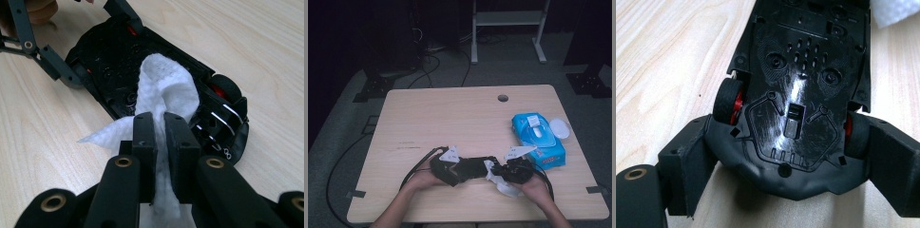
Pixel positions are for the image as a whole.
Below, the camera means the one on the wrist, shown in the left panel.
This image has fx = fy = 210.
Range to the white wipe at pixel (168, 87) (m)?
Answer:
0.093
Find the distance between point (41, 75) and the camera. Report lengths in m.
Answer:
0.195
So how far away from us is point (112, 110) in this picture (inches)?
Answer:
5.5
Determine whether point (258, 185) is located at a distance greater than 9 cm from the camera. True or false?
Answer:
True.
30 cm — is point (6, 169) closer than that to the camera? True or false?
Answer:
True.
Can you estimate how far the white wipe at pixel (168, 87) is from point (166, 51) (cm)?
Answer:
6.1
